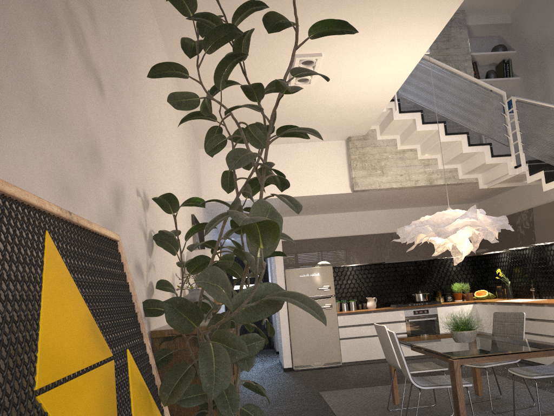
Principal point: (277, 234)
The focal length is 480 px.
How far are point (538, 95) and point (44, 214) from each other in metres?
7.78

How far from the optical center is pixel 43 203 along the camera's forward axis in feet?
3.88

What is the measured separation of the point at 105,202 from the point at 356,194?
5.80 m

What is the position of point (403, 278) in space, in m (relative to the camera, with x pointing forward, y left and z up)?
(9.02, -2.38, -0.82)

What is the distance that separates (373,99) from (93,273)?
501 centimetres

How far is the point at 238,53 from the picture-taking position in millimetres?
2315

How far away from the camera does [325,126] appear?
6641 millimetres

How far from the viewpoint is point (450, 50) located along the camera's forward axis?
744 cm

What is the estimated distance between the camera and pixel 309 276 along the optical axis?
822cm

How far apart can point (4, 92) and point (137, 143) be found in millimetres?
1556

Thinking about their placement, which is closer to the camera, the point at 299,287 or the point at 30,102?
the point at 30,102

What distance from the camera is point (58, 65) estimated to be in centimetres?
157

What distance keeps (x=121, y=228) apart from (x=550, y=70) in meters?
6.99

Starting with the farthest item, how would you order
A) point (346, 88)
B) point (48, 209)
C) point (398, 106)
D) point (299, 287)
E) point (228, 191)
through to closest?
1. point (299, 287)
2. point (398, 106)
3. point (346, 88)
4. point (228, 191)
5. point (48, 209)

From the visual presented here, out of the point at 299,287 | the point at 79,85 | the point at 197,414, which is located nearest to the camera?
the point at 79,85

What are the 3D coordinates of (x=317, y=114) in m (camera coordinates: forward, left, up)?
(6.16, -0.52, 1.54)

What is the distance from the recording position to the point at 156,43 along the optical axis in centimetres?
374

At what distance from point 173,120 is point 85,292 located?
11.0ft

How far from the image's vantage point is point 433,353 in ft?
13.6

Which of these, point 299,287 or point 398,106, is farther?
point 299,287

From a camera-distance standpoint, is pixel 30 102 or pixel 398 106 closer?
pixel 30 102

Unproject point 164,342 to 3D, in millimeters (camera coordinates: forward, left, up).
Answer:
(2685, 632, -603)

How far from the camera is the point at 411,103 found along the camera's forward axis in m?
7.29
